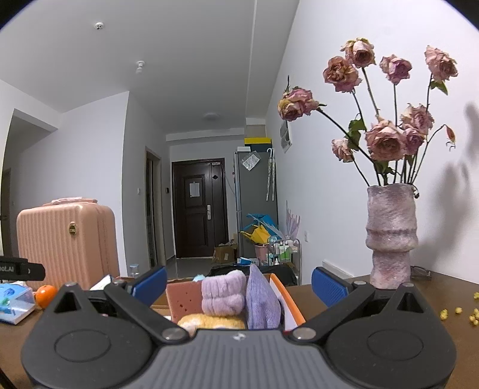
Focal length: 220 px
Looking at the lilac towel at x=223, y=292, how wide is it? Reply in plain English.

Approximately 2.2 in.

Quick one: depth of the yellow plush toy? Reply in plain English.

Around 10.5 in.

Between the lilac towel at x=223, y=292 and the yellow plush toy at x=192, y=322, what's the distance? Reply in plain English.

Close to 2.4 in.

